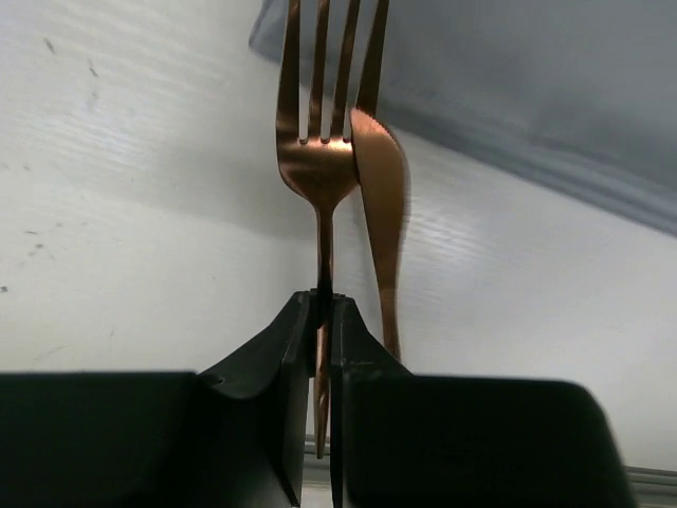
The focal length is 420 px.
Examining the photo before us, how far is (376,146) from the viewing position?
12.4cm

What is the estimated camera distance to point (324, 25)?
0.379 feet

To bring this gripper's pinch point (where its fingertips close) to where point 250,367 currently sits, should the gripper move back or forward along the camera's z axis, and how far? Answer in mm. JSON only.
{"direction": "back", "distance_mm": 67}

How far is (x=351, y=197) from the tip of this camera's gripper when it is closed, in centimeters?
4.3

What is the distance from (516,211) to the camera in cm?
17.5

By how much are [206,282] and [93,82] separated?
84 mm

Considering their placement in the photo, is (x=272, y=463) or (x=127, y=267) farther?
(x=127, y=267)

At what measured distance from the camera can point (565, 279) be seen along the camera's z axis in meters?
0.201

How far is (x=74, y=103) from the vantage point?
132 millimetres

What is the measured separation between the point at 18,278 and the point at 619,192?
24.8cm

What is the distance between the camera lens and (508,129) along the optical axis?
0.492 feet

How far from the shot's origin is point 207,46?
0.128m

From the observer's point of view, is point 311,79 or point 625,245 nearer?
point 311,79

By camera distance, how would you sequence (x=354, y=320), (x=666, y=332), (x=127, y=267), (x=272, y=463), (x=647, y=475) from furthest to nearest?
(x=647, y=475) > (x=666, y=332) > (x=127, y=267) > (x=354, y=320) > (x=272, y=463)

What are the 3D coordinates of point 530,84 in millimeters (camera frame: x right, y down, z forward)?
(66, -59, 141)

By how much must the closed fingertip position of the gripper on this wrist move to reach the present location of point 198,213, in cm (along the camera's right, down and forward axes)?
(-4.8, -3.4, 1.0)

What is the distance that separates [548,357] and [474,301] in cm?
6.9

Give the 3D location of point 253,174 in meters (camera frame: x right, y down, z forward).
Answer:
(-0.031, -0.031, 0.153)

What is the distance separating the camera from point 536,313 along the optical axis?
0.211 metres

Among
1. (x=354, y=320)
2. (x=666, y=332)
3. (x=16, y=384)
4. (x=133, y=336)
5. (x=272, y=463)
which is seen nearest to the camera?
(x=16, y=384)

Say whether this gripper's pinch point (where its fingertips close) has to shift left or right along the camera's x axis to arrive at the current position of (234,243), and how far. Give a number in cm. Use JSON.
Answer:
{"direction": "left", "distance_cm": 3.6}

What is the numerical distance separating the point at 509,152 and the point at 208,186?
0.371 ft

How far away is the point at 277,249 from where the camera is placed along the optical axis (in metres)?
0.172

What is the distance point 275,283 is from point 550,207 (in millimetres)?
122

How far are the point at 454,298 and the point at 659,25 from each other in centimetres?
12.5

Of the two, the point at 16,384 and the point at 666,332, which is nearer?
the point at 16,384

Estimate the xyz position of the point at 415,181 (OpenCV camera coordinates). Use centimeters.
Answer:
(3.0, -3.0, 16.2)
